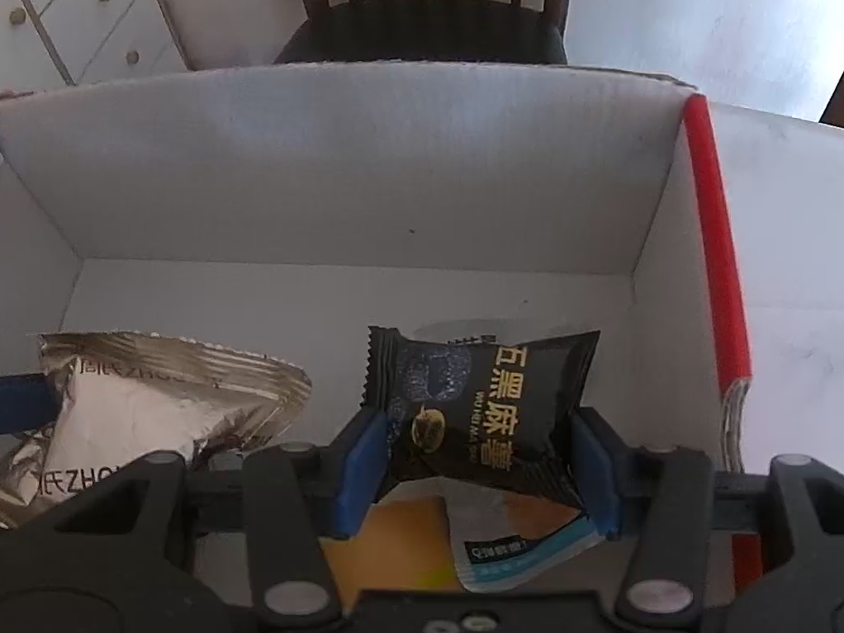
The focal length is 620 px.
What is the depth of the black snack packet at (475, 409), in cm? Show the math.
Real size: about 3.5 cm
Opposite edges: (468, 480), (483, 340)
Size in pixels = sqrt((483 - 468)^2 + (480 - 340)^2) = 141 px
Depth = focal length * real size / size in pixels = 620 * 3.5 / 141 = 15.4 cm
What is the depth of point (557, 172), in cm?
21.2
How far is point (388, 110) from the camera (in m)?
0.19
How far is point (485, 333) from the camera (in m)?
0.25
